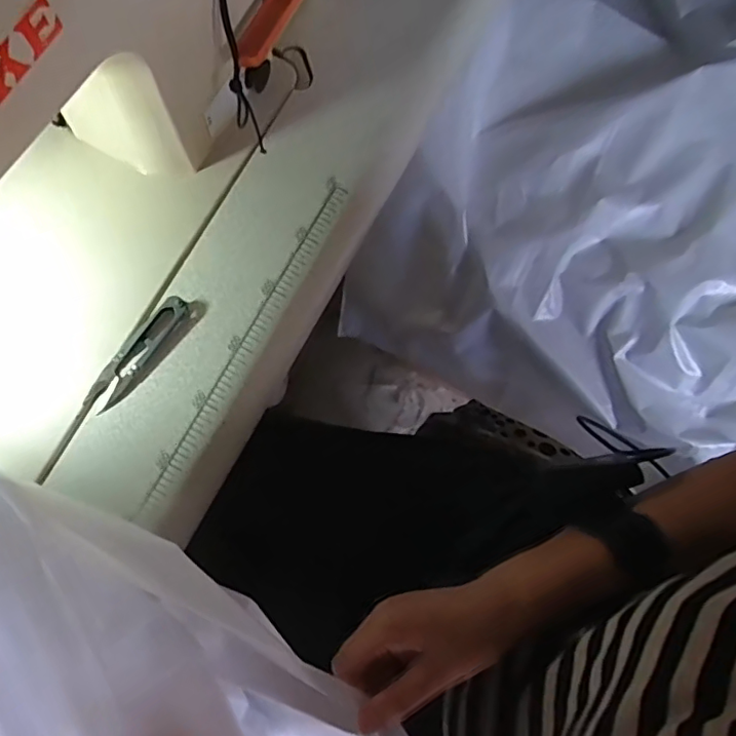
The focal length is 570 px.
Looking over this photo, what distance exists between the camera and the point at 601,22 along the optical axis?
756 millimetres

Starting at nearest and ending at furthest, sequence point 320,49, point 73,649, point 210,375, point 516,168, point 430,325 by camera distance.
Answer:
point 73,649 < point 210,375 < point 320,49 < point 516,168 < point 430,325

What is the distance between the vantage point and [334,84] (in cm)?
49.5

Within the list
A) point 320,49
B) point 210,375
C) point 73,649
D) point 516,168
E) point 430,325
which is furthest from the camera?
point 430,325

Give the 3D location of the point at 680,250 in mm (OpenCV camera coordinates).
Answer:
(361, -134, 715)

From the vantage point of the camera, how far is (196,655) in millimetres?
372

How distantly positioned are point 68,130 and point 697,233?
67.2cm

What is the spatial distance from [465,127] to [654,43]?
297 mm

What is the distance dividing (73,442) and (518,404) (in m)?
0.62

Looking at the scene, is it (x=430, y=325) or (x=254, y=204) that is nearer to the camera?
(x=254, y=204)

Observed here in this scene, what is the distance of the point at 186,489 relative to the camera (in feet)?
1.32

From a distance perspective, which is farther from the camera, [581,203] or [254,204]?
[581,203]

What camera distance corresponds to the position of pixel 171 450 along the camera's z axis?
1.321 feet

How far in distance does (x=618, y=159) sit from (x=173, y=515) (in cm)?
62.8

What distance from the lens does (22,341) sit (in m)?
0.45

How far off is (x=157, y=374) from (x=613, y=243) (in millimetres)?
544

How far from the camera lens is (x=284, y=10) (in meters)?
0.42

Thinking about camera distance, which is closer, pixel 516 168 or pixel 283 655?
pixel 283 655

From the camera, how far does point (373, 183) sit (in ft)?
1.61

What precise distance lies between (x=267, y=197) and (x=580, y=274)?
15.48 inches

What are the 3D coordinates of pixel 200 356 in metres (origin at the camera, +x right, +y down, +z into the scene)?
(-0.127, -0.008, 0.424)

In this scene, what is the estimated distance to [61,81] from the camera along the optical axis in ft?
0.98

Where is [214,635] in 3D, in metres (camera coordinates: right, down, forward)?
(-0.108, 0.188, 0.381)
